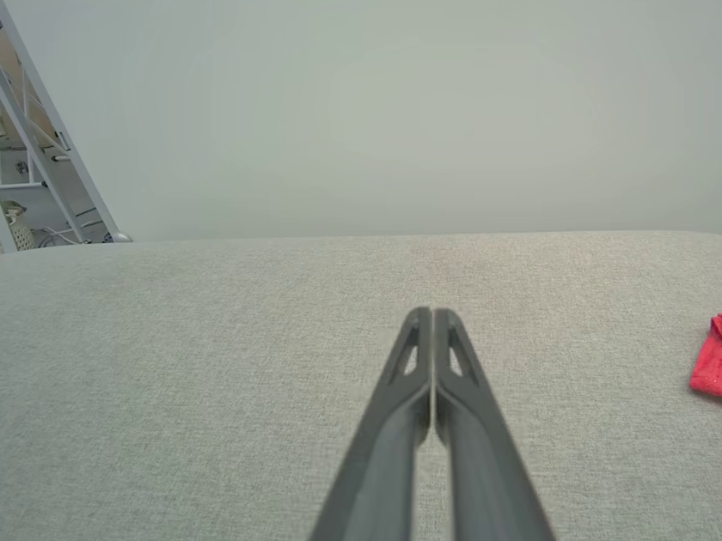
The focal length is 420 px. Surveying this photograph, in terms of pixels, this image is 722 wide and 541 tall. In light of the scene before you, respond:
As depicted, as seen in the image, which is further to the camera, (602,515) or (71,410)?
(71,410)

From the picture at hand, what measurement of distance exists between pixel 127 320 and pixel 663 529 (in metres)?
0.45

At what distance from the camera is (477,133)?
1.995ft

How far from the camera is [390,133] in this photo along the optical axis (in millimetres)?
649

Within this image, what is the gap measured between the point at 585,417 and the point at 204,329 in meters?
0.32

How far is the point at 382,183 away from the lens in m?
0.70

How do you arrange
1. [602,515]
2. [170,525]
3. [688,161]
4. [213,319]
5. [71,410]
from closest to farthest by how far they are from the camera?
1. [602,515]
2. [170,525]
3. [71,410]
4. [213,319]
5. [688,161]

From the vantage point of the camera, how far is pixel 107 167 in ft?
2.83

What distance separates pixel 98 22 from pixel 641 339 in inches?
33.51

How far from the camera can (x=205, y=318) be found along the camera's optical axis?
1.342ft

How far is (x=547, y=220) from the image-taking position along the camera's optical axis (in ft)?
2.13

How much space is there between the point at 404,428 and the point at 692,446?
26.3cm

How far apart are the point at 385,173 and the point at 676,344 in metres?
0.49

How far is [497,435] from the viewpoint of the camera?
0.225ft

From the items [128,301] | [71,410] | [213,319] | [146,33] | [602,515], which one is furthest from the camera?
[146,33]

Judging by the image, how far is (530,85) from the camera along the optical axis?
0.55 meters

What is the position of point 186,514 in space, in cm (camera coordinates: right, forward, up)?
(-10.1, 25.5, -14.3)

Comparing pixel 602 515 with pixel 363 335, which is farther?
pixel 363 335

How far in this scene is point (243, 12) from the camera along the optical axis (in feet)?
2.02

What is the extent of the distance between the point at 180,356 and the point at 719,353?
0.42 metres

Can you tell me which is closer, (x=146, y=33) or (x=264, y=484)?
(x=264, y=484)

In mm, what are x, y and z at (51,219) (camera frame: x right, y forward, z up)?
(-1253, 1866, 207)

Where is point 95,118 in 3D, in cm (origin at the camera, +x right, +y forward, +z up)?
(-46.2, 79.9, 26.8)
